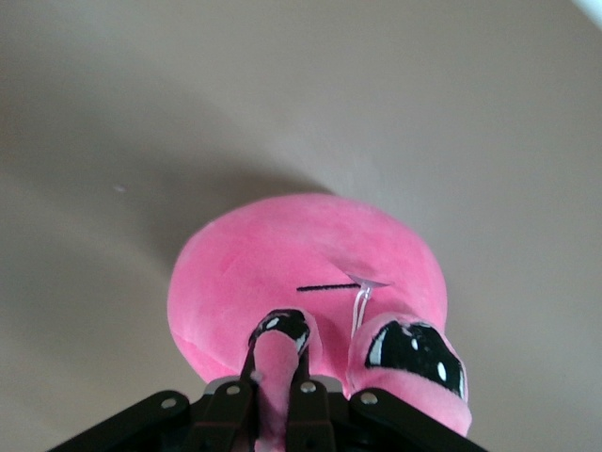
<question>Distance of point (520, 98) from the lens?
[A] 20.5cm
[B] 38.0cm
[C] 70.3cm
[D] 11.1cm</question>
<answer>B</answer>
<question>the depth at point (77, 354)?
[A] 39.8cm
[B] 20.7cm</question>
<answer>A</answer>
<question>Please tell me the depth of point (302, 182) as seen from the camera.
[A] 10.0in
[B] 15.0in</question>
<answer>B</answer>
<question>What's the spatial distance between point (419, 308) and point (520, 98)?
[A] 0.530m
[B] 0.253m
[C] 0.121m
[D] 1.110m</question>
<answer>B</answer>
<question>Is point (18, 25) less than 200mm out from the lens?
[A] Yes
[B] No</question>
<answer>B</answer>
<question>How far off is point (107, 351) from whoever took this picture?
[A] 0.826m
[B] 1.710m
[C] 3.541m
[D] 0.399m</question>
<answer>D</answer>
